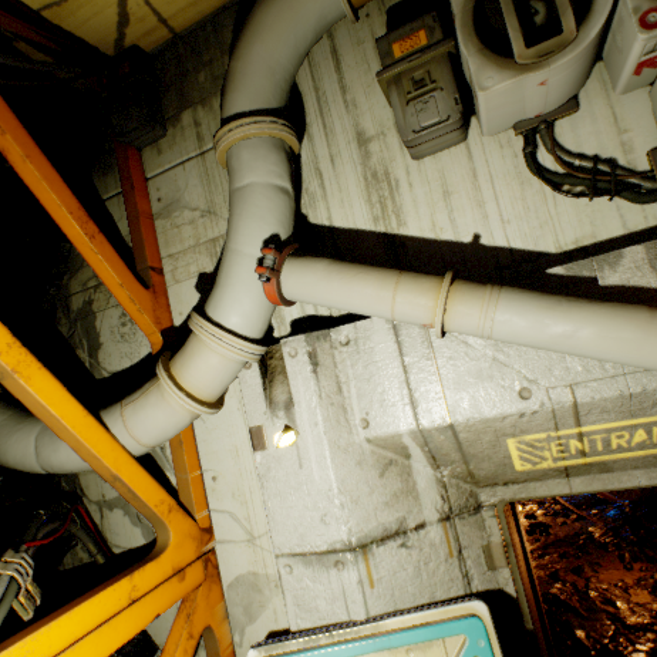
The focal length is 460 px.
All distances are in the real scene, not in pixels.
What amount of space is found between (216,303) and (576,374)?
244 centimetres

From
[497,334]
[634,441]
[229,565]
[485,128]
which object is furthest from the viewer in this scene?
[229,565]

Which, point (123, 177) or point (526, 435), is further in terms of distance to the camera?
point (123, 177)

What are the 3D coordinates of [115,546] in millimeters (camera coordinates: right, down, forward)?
(-2155, 2214, 4514)

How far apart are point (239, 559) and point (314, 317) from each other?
226 cm

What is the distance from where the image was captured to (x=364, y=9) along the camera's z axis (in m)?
3.73

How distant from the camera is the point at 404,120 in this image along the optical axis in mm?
3187

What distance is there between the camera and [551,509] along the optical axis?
9167mm

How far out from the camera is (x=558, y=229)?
3.16m

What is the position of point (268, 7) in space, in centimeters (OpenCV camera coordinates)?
(-43, -226, 327)

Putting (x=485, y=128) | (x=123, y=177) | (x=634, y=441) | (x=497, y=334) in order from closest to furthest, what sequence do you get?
(x=497, y=334) → (x=634, y=441) → (x=485, y=128) → (x=123, y=177)

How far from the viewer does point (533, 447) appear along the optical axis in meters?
3.13

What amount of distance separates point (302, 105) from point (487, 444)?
309cm

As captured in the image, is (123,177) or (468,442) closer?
(468,442)

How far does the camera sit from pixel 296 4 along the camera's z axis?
10.7 ft

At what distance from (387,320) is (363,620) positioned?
205 centimetres

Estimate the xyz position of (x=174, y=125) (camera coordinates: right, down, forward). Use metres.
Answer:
(-1.48, -1.94, 4.40)

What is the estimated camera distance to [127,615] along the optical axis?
121 inches

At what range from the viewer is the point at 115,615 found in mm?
3032

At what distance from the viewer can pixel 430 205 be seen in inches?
137

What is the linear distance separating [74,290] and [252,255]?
268cm

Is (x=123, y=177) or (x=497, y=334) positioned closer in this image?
(x=497, y=334)

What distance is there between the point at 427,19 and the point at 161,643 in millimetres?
5719
